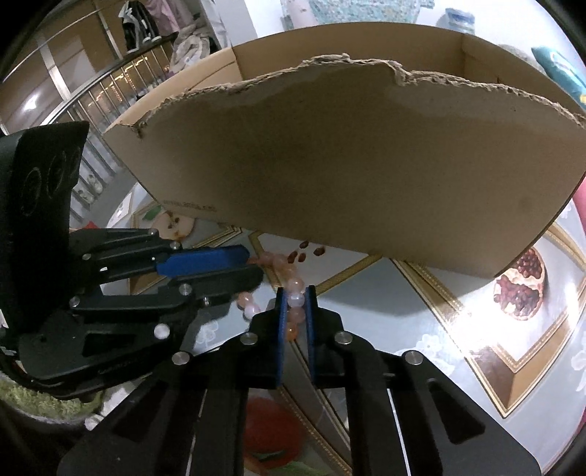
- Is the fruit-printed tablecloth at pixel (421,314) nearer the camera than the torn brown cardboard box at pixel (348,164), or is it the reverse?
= torn brown cardboard box
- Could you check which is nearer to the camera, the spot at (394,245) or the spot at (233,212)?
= spot at (394,245)
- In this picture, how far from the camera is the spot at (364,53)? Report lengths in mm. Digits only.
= 170
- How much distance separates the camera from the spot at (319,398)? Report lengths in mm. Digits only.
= 96
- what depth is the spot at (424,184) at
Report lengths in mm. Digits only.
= 68
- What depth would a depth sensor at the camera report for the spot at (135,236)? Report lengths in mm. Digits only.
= 121
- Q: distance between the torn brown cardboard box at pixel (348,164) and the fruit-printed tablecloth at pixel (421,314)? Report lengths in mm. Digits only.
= 88
